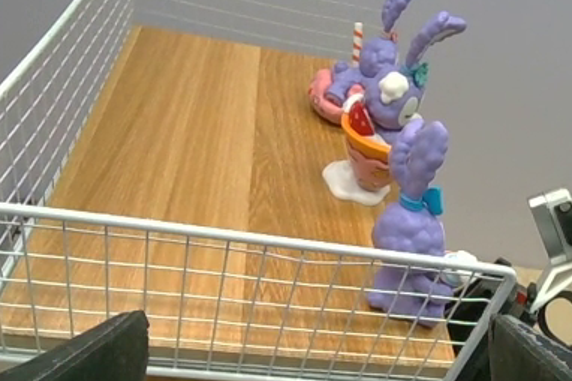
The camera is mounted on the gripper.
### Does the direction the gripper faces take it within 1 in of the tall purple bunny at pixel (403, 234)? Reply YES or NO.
NO.

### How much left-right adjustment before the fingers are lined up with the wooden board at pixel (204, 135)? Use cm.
Left: 7.5 cm.

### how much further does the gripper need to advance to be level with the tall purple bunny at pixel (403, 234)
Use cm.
7.9 cm.

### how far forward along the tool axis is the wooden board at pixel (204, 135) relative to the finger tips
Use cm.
19.2 cm.

